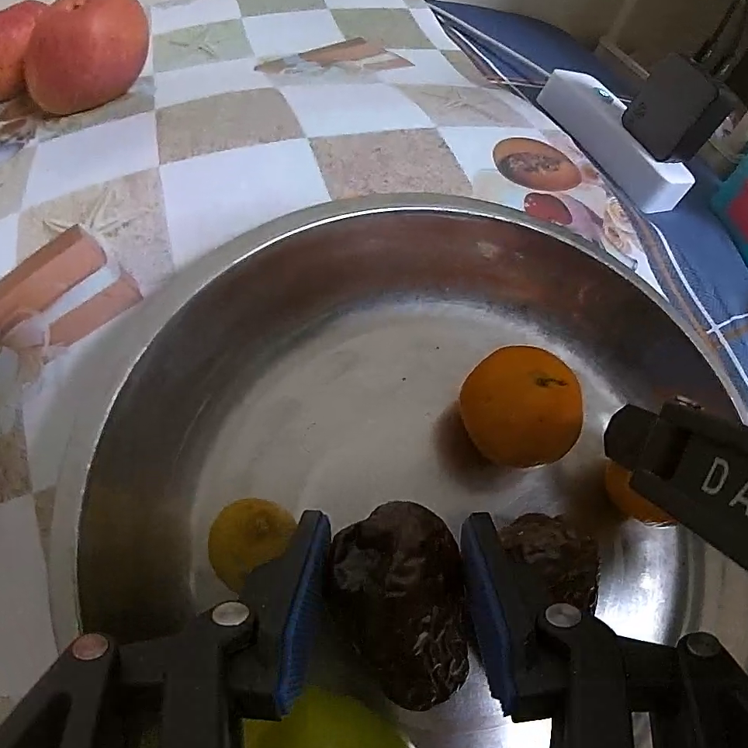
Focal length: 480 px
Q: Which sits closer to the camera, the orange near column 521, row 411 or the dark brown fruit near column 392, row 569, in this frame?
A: the dark brown fruit
